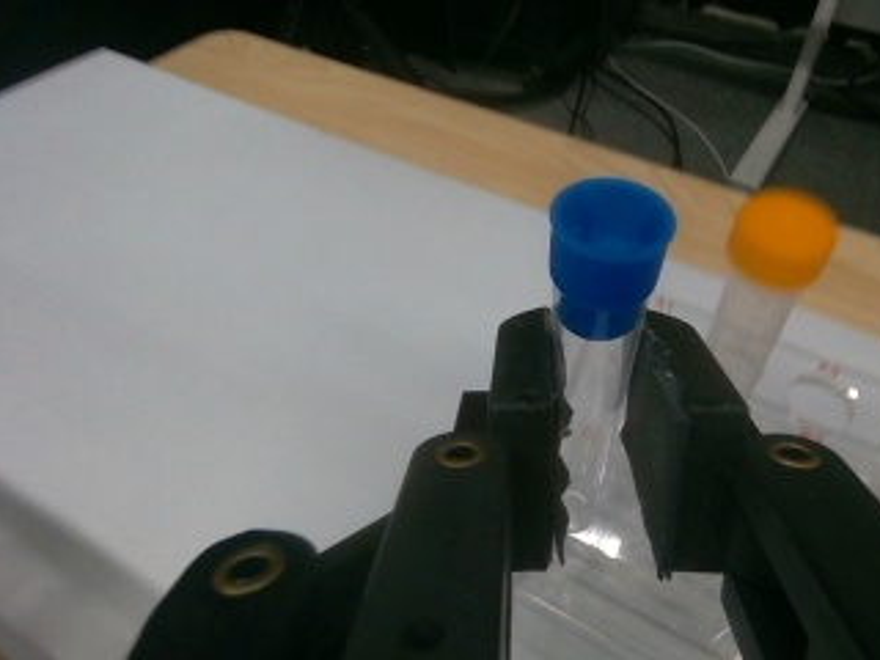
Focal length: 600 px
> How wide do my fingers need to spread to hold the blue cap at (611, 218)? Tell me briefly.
Approximately 1.2cm.
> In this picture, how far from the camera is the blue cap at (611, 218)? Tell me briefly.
Looks like 6.7cm.
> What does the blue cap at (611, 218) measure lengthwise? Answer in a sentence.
It measures roughly 1.9cm.
